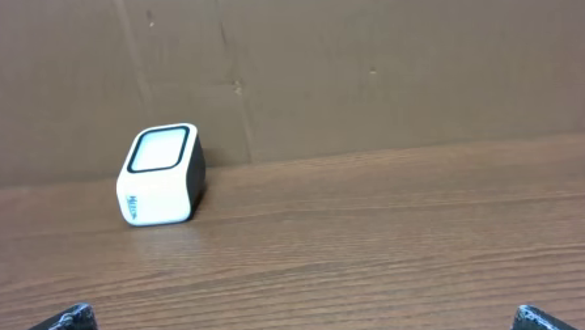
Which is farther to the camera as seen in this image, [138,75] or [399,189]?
[138,75]

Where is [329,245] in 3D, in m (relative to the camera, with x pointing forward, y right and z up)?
(0.432, 0.038, -0.082)

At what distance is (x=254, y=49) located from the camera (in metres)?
0.593

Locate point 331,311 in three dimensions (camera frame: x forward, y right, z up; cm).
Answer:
(34.9, 3.3, -12.1)

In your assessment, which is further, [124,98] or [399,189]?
[124,98]

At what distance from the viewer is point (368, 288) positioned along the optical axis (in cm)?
36.6

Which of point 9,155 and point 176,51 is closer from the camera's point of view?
point 176,51

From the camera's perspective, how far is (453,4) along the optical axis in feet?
1.750

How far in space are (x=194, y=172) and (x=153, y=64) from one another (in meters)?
0.189

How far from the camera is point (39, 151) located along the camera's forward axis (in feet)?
2.348

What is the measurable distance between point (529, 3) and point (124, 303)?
573 millimetres

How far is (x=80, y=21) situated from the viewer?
61.4 cm

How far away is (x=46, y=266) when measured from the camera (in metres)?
0.486

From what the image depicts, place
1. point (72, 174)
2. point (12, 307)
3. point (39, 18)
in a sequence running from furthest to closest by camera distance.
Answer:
point (72, 174)
point (39, 18)
point (12, 307)

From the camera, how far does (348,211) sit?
48.6cm

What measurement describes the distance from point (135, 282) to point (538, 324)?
0.415 m

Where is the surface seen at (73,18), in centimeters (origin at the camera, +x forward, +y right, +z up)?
(61.4, -31.3, 20.9)

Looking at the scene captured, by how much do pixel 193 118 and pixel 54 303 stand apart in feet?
1.050

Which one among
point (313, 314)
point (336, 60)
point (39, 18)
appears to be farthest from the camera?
point (39, 18)

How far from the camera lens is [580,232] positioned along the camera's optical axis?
385 millimetres

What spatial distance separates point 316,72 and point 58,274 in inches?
15.87

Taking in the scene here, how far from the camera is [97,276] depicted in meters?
0.449

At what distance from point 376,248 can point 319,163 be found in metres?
0.225
